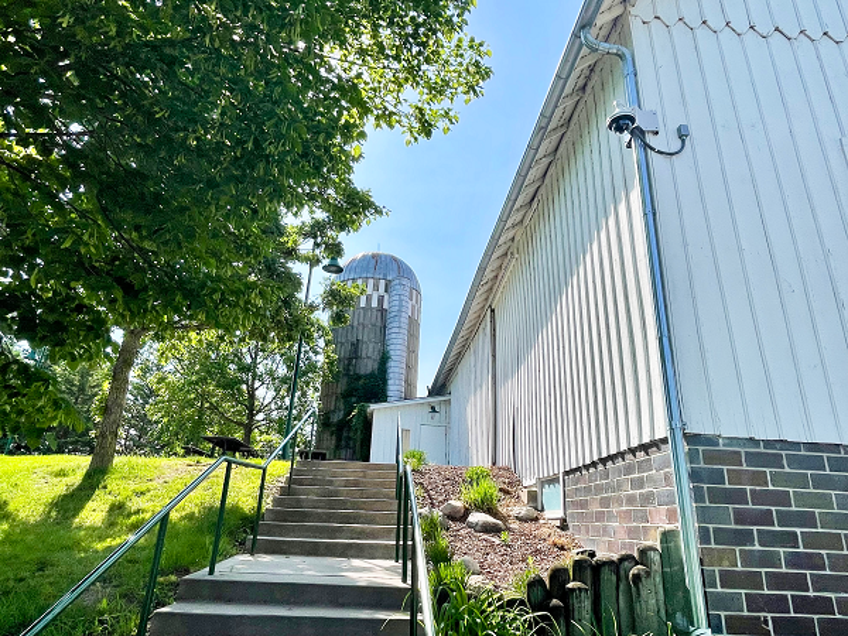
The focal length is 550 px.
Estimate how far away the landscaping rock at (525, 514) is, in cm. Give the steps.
Opposite edges: (512, 514), (538, 514)
Actual size ~ 30.9 cm
Size in the image = 538 - 512 = 26 px
Distance from the camera = focal length * actual size / size in the image = 550 * 30.9 / 26 = 653.7 cm
